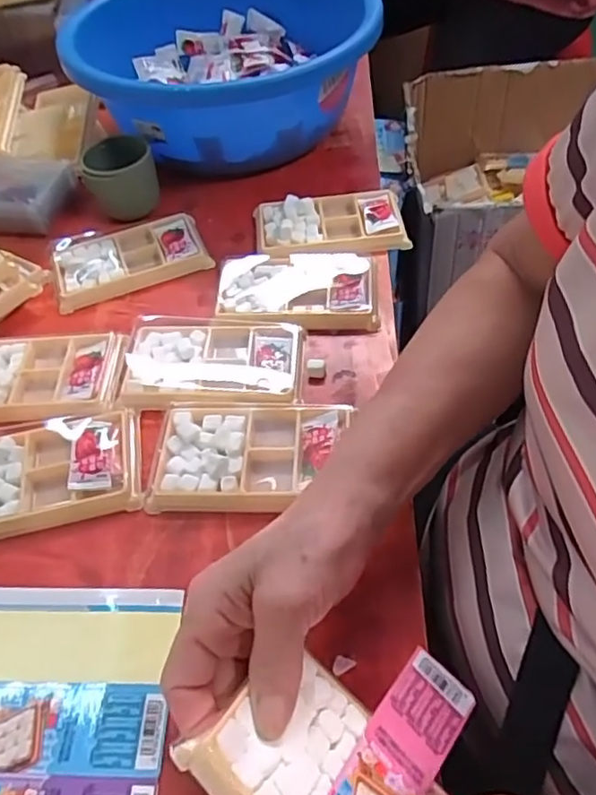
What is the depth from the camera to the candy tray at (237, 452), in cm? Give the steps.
Opposite edges: (146, 509), (353, 410)
True span across the line of sight ≈ 15.4 cm
Apparent span = sqrt((353 - 146)^2 + (509 - 410)^2) = 229 px
Focal length ≈ 610 px
Distance = focal length * true span / apparent span = 610 * 15.4 / 229 = 41.0 cm
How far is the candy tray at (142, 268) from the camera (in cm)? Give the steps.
Opposite edges: (56, 279), (200, 234)
True span across the line of sight ≈ 13.7 cm
Apparent span = sqrt((200 - 56)^2 + (279 - 234)^2) = 151 px
Distance = focal length * true span / apparent span = 610 * 13.7 / 151 = 55.3 cm
